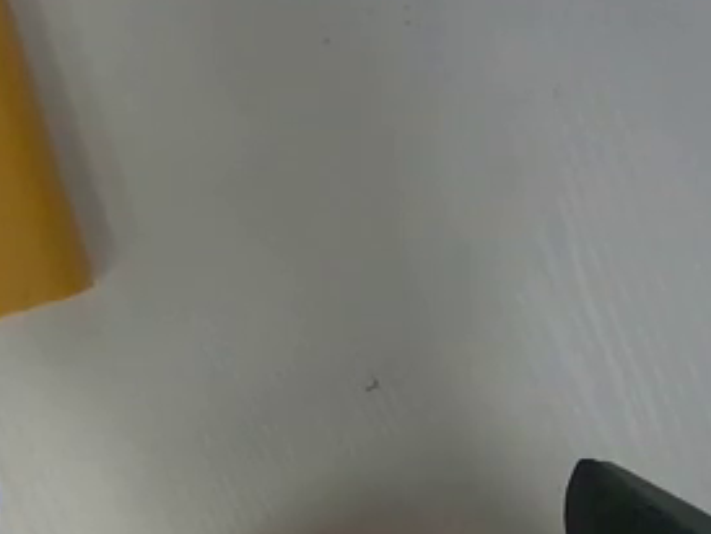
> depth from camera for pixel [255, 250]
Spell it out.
thirty-one centimetres
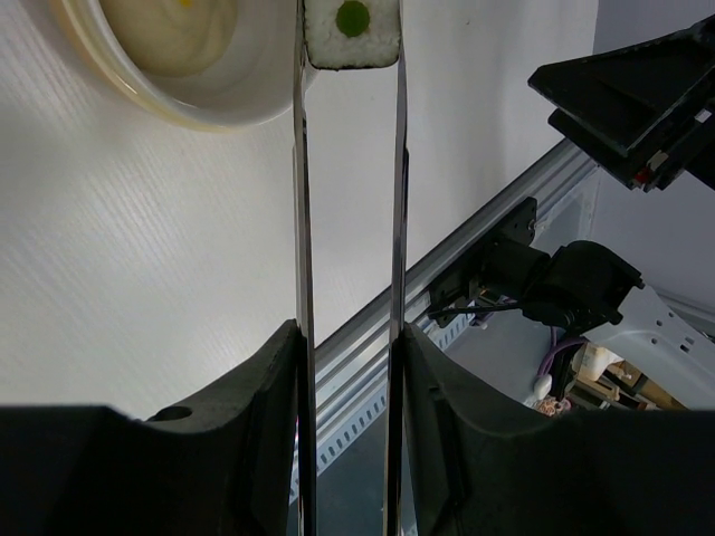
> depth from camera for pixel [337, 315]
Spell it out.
thirty-eight centimetres
